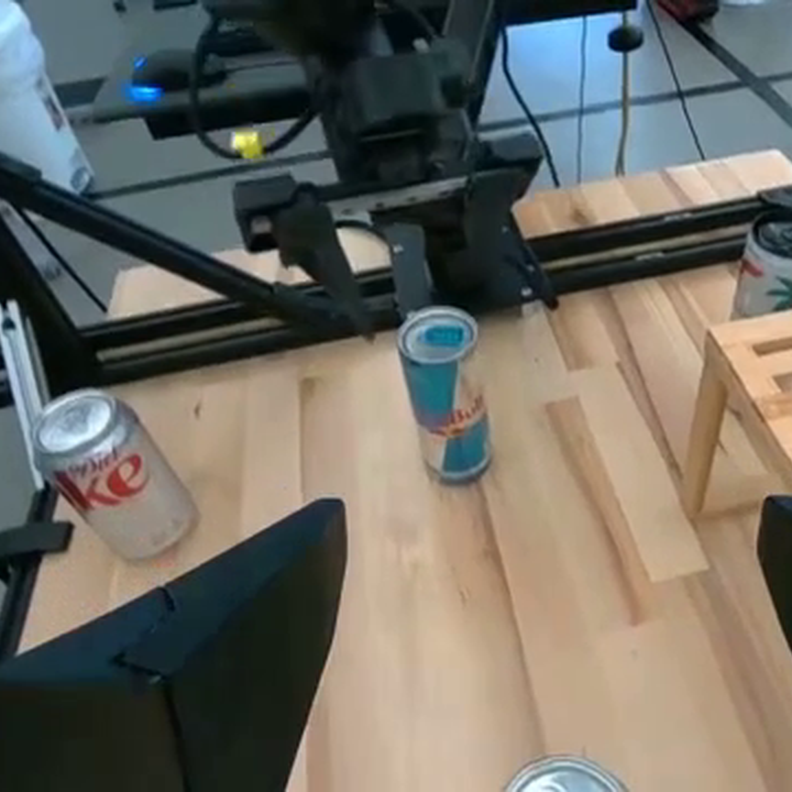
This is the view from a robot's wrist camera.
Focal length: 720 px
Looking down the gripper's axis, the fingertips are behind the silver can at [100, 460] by 309 mm.
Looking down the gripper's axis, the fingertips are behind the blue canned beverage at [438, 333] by 352 mm.
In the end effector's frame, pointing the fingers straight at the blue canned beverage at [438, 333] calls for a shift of 47 mm to the left and 66 mm down.
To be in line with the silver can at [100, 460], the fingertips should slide 259 mm to the left.
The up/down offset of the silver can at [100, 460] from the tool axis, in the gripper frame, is 137 mm down.
